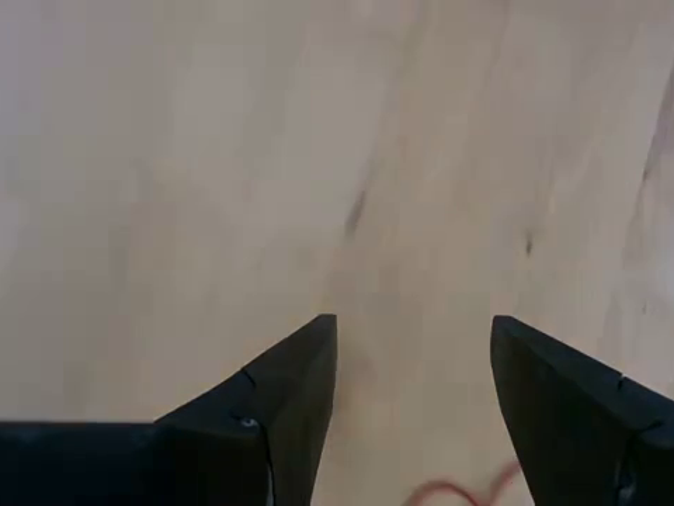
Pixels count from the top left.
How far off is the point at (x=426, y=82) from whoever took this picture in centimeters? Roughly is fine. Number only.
22

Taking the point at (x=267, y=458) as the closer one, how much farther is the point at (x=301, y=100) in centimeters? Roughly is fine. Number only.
14

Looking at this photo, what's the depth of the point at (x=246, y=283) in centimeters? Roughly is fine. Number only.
21

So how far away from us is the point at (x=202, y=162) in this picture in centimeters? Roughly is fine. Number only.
21

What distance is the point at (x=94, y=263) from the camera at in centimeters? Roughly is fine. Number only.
21

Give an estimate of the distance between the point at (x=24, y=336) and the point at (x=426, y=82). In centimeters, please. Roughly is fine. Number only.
22

